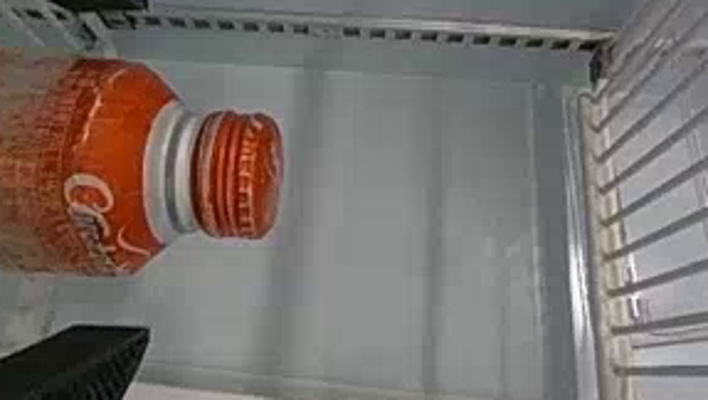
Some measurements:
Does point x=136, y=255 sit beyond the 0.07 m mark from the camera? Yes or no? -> Yes.
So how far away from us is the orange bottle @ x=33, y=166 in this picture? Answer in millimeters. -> 132 mm.
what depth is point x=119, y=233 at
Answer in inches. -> 5.6 in.
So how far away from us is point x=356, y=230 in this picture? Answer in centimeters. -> 29.9 cm.
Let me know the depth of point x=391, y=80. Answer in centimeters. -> 32.1 cm.
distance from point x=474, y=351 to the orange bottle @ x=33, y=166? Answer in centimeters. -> 22.2 cm.
